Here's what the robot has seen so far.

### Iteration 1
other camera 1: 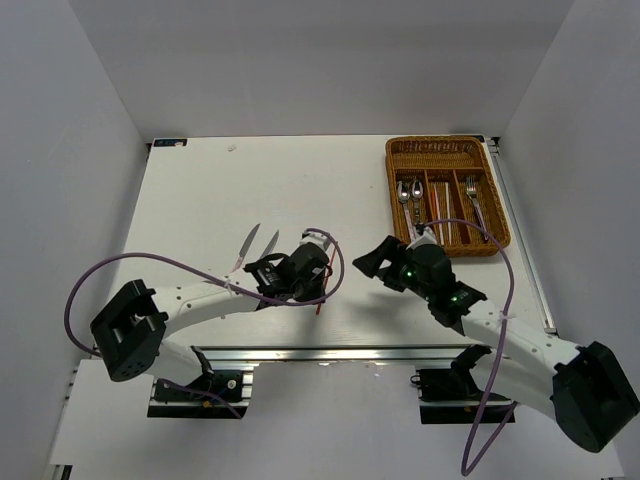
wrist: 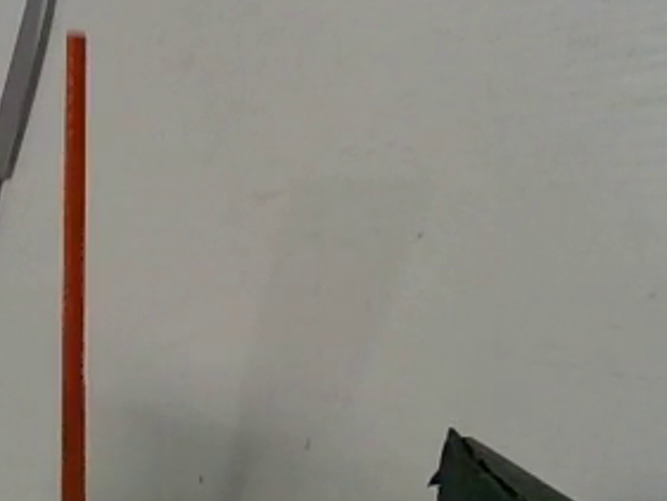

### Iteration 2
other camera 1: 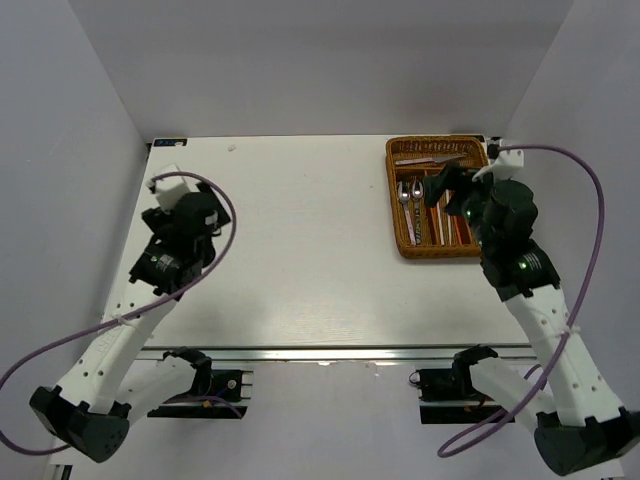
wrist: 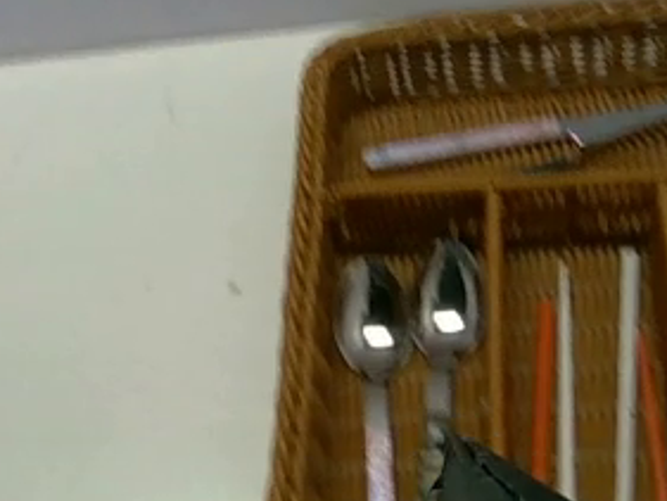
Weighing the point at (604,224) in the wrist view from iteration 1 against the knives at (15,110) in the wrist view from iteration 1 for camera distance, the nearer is the point at (604,224) in the wrist view from iteration 1.
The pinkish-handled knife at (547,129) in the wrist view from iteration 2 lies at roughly 0.588m from the camera.
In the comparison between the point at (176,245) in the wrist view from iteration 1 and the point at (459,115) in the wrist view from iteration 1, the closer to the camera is the point at (459,115) in the wrist view from iteration 1.
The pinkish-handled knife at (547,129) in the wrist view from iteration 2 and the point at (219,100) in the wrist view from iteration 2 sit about 0.220m from each other.
